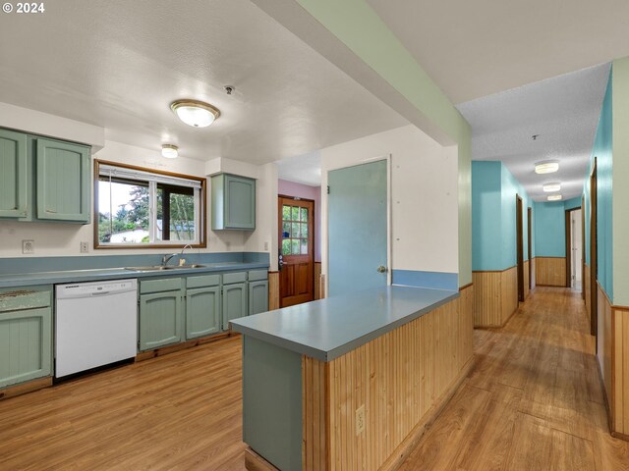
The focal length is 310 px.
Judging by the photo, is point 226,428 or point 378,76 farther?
point 226,428

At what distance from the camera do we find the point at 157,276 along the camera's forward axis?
319cm

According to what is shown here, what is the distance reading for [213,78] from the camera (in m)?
2.06

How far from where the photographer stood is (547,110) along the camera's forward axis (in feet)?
8.69

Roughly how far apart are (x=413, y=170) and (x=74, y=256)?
3406 mm

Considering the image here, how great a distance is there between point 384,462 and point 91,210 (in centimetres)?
337

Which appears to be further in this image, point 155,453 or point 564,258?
point 564,258

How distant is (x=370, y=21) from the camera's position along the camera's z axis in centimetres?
145

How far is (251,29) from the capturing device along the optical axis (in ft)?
5.20

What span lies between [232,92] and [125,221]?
2.19 meters

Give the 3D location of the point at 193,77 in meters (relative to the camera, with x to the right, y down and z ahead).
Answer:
(-0.80, -1.05, 2.02)

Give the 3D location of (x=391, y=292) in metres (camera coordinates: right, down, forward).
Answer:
(0.61, 0.45, 2.40)

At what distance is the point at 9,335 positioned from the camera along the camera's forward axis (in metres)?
2.32

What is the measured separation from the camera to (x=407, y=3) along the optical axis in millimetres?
1426

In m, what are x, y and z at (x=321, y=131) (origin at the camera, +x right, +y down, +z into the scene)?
(0.07, -1.02, 3.01)

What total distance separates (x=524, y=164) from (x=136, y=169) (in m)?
5.17

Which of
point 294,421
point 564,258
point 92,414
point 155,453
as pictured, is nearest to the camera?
point 294,421

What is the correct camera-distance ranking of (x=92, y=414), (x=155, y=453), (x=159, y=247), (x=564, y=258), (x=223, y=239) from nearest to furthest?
(x=155, y=453), (x=92, y=414), (x=159, y=247), (x=223, y=239), (x=564, y=258)

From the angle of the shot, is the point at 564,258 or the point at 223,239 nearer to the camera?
the point at 223,239

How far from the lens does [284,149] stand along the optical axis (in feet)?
12.1

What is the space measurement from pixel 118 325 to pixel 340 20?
3.08 m

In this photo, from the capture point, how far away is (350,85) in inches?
84.5

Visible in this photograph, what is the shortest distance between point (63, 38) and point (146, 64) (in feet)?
1.30
